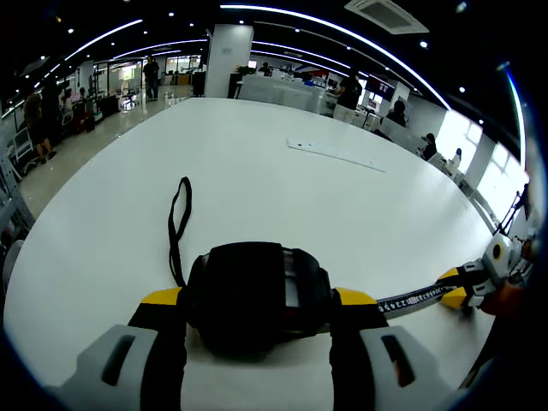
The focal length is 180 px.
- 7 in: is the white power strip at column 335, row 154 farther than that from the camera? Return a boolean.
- true
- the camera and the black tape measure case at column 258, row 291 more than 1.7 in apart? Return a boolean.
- true
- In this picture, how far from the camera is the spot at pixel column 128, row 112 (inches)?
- roughly 107.0 in
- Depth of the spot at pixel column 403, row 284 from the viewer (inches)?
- roughly 6.6 in
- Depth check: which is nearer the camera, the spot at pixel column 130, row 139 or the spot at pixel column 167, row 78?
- the spot at pixel column 130, row 139
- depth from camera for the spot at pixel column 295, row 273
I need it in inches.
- roughly 3.0 in
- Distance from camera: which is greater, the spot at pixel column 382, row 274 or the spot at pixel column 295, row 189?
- the spot at pixel column 295, row 189
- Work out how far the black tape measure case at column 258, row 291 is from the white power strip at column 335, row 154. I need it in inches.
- roughly 17.1 in
